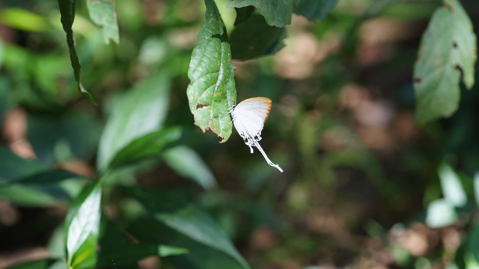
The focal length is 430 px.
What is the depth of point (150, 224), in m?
0.283
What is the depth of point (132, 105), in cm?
35.9
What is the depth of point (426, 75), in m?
0.271
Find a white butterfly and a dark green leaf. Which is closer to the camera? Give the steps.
White butterfly: at (252, 122), depth ≈ 20.9 cm
Dark green leaf: at (187, 242), depth ≈ 28.3 cm
Depths: 20.9 < 28.3
Closer to the camera: white butterfly
